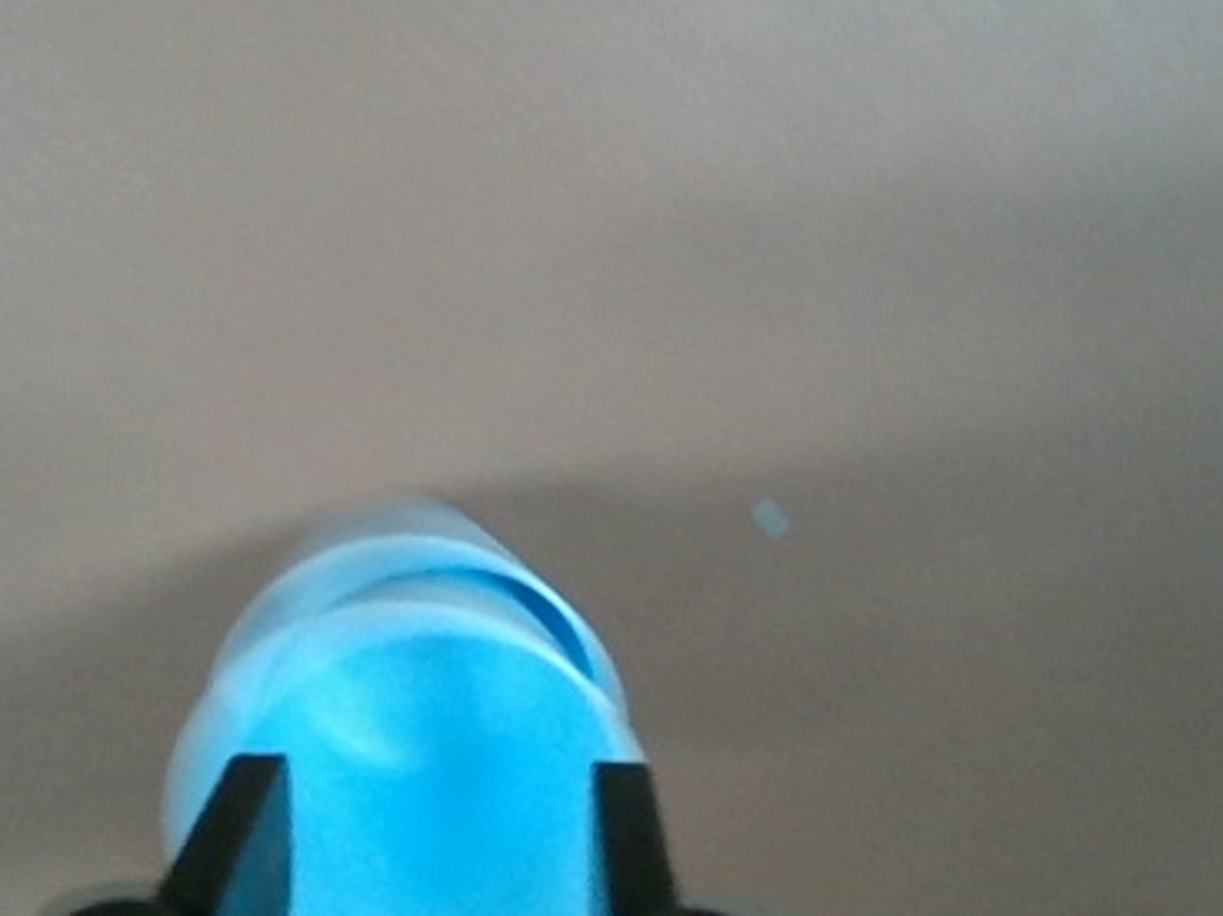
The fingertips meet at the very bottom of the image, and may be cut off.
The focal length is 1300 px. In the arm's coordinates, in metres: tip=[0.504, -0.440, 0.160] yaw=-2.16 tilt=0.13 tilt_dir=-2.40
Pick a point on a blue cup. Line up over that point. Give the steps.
Blue cup: at (404, 777)
Spot straight below the gripper: (403, 645)
Gap right in the picture: about -0.001 m
Gap up in the picture: about -0.024 m
Picture right, in the arm's axes = (cos(yaw), sin(yaw)) = (cos(-2.16), sin(-2.16)) = (-0.556, -0.831)
Picture up, in the arm's axes = (-sin(yaw), cos(yaw)) = (0.831, -0.556)
Move = gap right * picture right + gap up * picture up = -0.001 * (-0.556, -0.831) + (-0.024) * (0.831, -0.556) = (-0.019, 0.014) m
New position = tip + move = (0.504, -0.440) + (-0.019, 0.014) = (0.485, -0.426) m
Distance to move = sqrt((-0.019)^2 + 0.014^2) = 0.024 m
Lined up before moving (within 0.02 m)? 0.024 >= 0.02, so no
